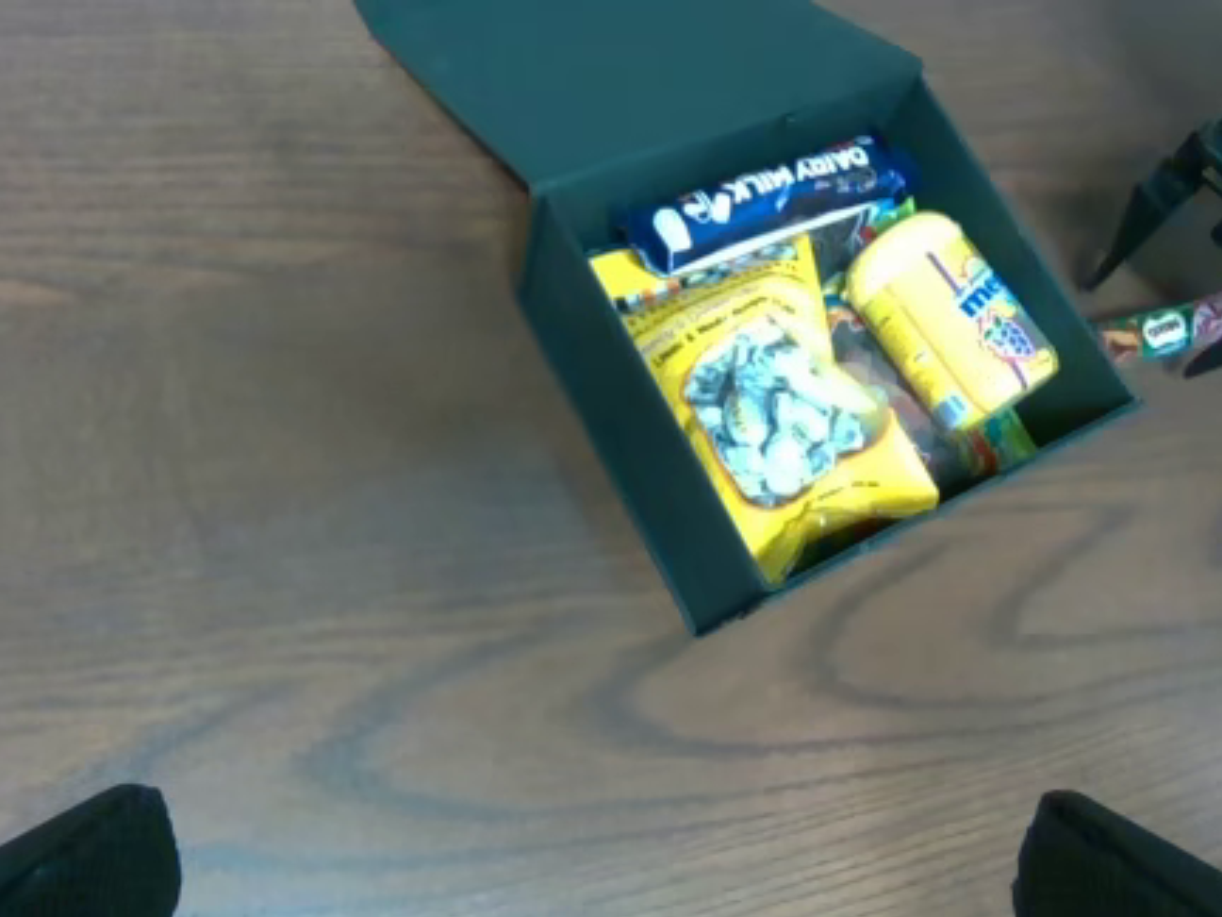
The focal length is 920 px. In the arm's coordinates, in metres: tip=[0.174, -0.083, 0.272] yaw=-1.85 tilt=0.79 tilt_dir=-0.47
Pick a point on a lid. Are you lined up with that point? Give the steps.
Lid: pixel (586, 83)
Where the gripper would land if lowered straight down: (446, 819)
Error right in the image ≈ 0.049 m
Error up in the image ≈ 0.352 m
Image right, in the arm's axes = (cos(yaw), sin(yaw)) = (cos(-1.85), sin(-1.85)) = (-0.276, -0.961)
Image up, in the arm's axes = (-sin(yaw), cos(yaw)) = (0.961, -0.276)
Move = error right * image right + error up * image up = 0.049 * (-0.276, -0.961) + 0.352 * (0.961, -0.276) = (0.325, -0.144) m
Goal = tip + move = (0.174, -0.083) + (0.325, -0.144) = (0.499, -0.227) m
Distance to move = sqrt(0.325^2 + (-0.144)^2) = 0.355 m
Lined up (within 0.02 m)? 0.355 >= 0.02, so no
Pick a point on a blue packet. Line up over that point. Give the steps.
Blue packet: pixel (691, 230)
Where the gripper would land if lowered straight down: (446, 819)
Error right in the image ≈ 0.089 m
Error up in the image ≈ 0.245 m
Image right, in the arm's axes = (cos(yaw), sin(yaw)) = (cos(-1.85), sin(-1.85)) = (-0.276, -0.961)
Image up, in the arm's axes = (-sin(yaw), cos(yaw)) = (0.961, -0.276)
Move = error right * image right + error up * image up = 0.089 * (-0.276, -0.961) + 0.245 * (0.961, -0.276) = (0.211, -0.153) m
Goal = tip + move = (0.174, -0.083) + (0.211, -0.153) = (0.385, -0.236) m
Distance to move = sqrt(0.211^2 + (-0.153)^2) = 0.261 m
Lined up to begin with (within 0.02 m)? 0.261 >= 0.02, so no
